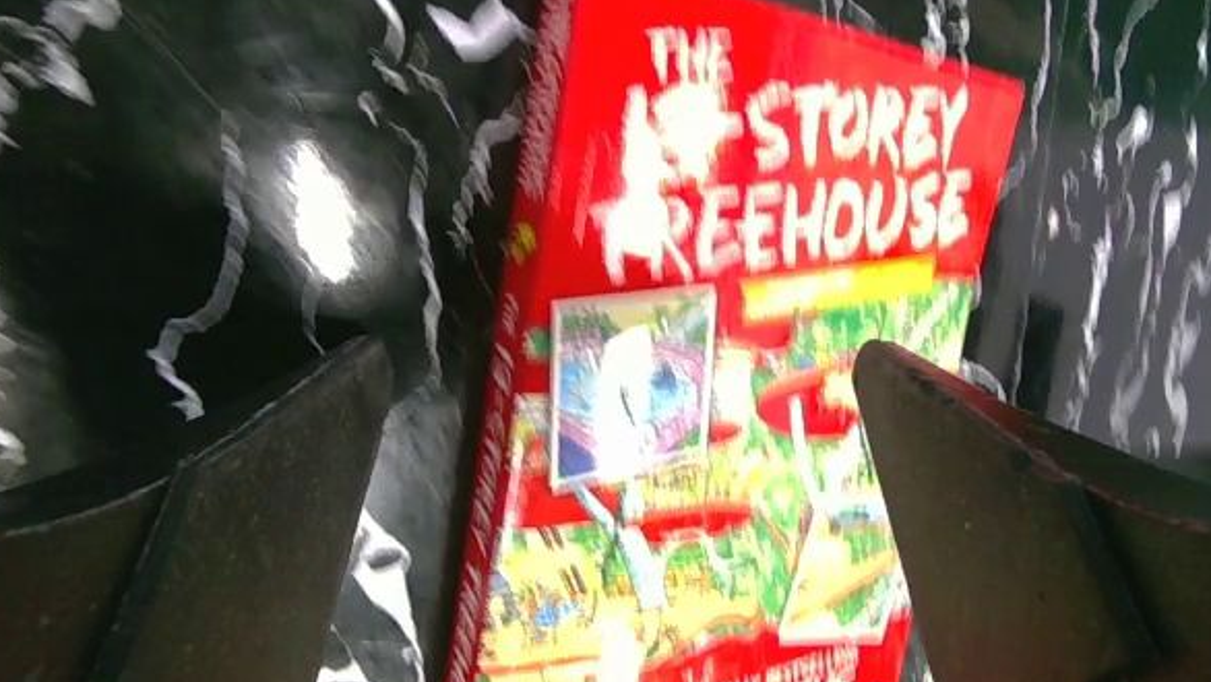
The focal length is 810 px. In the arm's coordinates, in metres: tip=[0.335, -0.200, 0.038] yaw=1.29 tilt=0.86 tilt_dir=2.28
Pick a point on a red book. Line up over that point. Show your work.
Red book: at (755, 187)
Going straight down, the gripper lands at: (597, 340)
Error right in the picture: about 0.037 m
Error up in the picture: about 0.029 m
Picture right, in the arm's axes = (cos(yaw), sin(yaw)) = (cos(1.29), sin(1.29)) = (0.277, 0.961)
Picture up, in the arm's axes = (-sin(yaw), cos(yaw)) = (-0.961, 0.277)
Move = error right * picture right + error up * picture up = 0.037 * (0.277, 0.961) + 0.029 * (-0.961, 0.277) = (-0.018, 0.044) m
Target = tip + move = (0.335, -0.200) + (-0.018, 0.044) = (0.317, -0.156) m
Distance to move = sqrt((-0.018)^2 + 0.044^2) = 0.048 m
Lined up before the move (within 0.02 m)? 0.048 >= 0.02, so no
